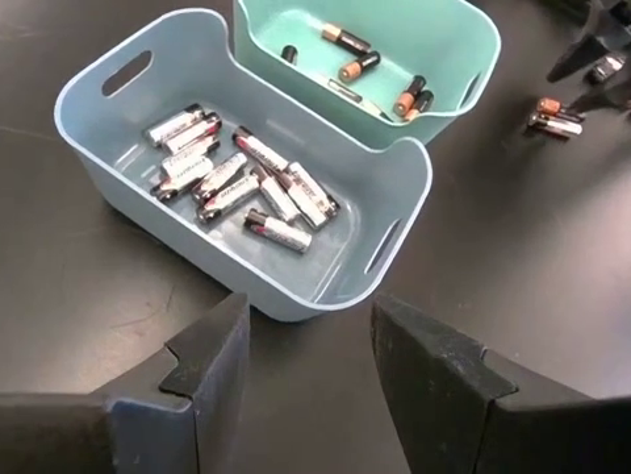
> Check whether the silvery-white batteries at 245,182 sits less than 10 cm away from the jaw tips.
no
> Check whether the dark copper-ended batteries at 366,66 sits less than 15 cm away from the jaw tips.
no
